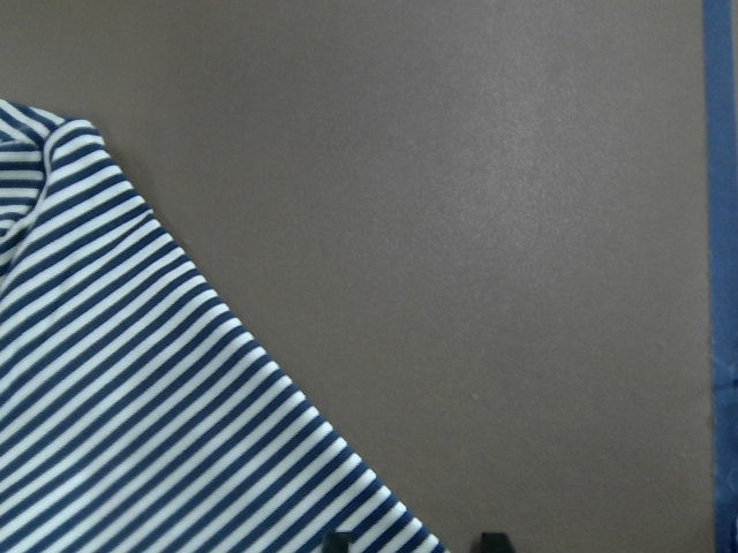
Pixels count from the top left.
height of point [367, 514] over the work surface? ~0.0 in
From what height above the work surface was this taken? ~6.6 in
